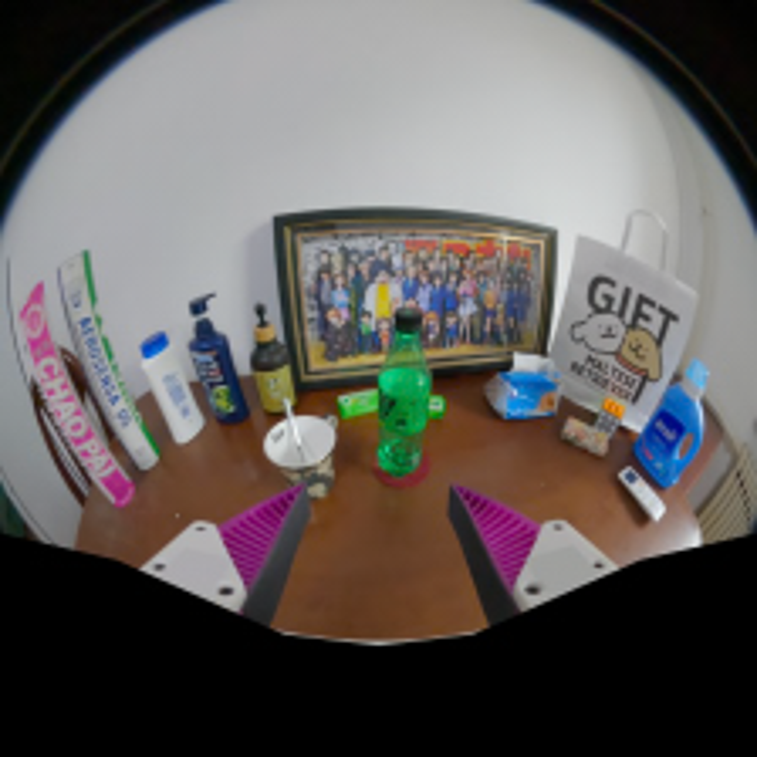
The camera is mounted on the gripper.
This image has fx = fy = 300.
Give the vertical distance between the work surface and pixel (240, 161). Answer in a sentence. It's 48.5 centimetres up.
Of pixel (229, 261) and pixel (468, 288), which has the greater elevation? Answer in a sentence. Pixel (229, 261) is higher.
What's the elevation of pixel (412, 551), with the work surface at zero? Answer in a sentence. Its height is 0.0 centimetres.
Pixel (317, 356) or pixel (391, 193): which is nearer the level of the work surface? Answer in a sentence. It's pixel (317, 356).
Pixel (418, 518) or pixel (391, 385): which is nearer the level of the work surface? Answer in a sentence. It's pixel (418, 518).
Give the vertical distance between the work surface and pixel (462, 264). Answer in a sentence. Its height is 24.1 centimetres.
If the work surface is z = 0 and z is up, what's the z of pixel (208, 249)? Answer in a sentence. Its height is 30.7 centimetres.
